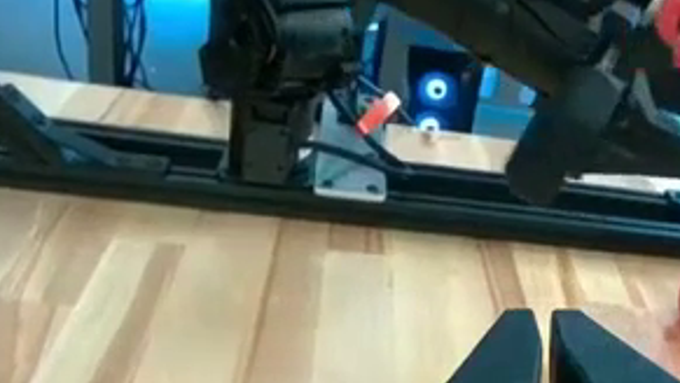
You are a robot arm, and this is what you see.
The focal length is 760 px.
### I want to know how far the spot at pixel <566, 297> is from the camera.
About 488 mm.

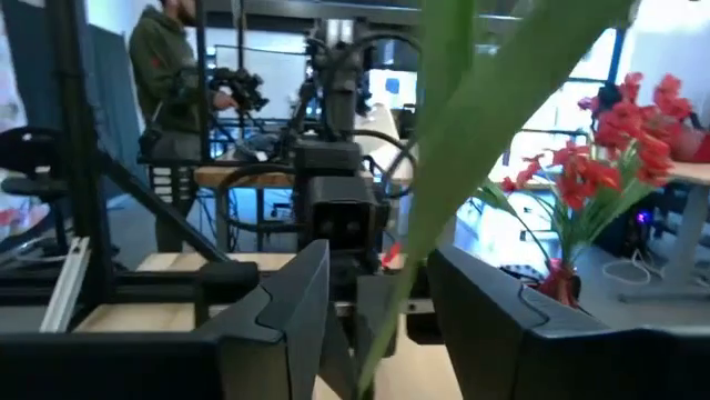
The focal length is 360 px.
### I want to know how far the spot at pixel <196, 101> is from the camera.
About 1611 mm.

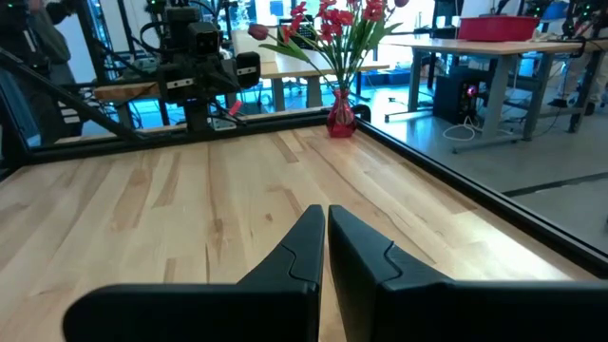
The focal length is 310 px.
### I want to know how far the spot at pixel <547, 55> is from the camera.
About 2544 mm.

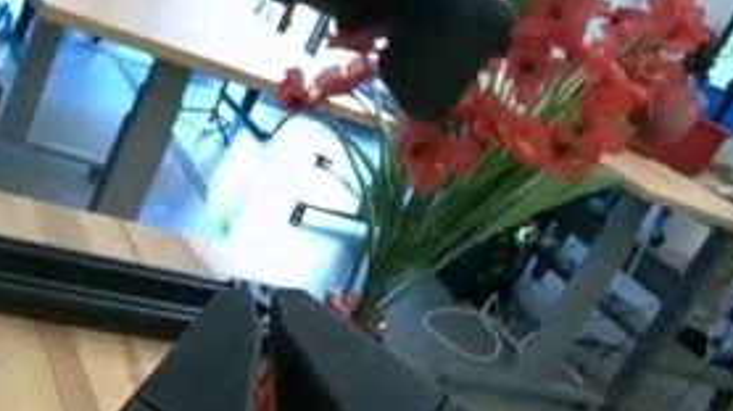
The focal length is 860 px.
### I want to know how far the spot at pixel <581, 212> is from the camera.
About 3391 mm.

